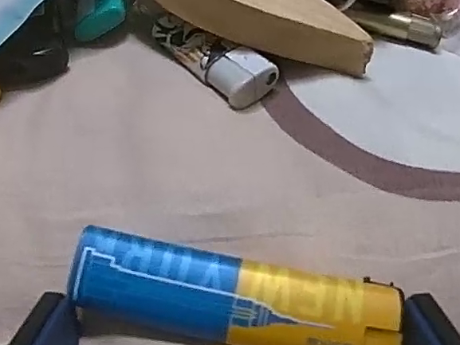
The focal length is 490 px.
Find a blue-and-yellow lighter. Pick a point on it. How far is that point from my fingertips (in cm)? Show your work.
Where the fingertips would meet: pixel (232, 301), depth ≈ 13.1 cm
Blue-and-yellow lighter: pixel (231, 303), depth ≈ 10.5 cm
Forward = object depth - fingertip depth = 10.5 - 13.1 = -2.6 cm
Right of the fingertips ≈ 0.0 cm
Down from the fingertips ≈ -0.6 cm
Total distance = √(forward² + right² + down²) = √((-2.6)² + 0.0² + (-0.6)²) = 2.7 cm
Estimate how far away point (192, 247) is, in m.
0.121
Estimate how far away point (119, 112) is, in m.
0.150
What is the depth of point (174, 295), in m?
0.105
